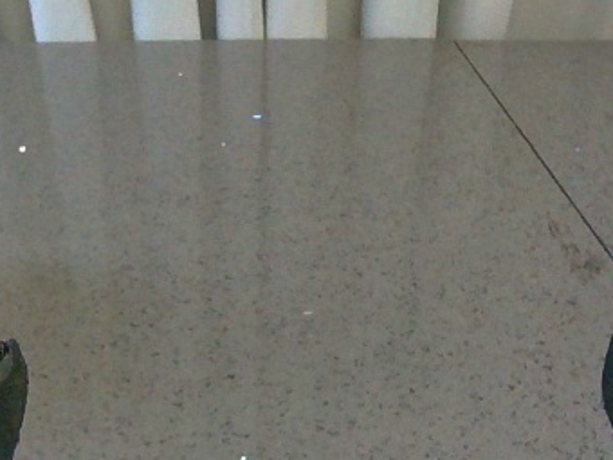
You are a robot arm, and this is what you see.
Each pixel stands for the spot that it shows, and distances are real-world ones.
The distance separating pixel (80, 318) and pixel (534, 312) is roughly 230 mm.
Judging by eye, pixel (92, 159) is 500 mm from the camera.
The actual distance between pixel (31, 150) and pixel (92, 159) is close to 51 mm.
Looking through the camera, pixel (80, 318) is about 357 mm away.
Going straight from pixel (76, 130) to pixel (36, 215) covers 124 mm.
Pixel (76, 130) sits 539 mm from the camera.
